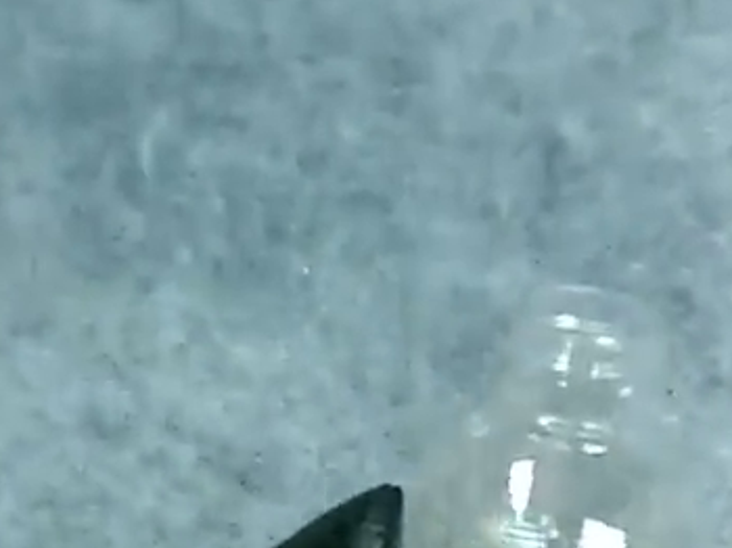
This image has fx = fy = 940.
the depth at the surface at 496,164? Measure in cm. 13 centimeters
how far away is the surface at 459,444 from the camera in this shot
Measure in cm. 14 centimeters
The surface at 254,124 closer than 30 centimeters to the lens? Yes
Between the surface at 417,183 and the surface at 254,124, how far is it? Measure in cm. 2 centimeters
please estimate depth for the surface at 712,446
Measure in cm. 14 centimeters
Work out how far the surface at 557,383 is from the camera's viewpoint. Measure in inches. 5 inches
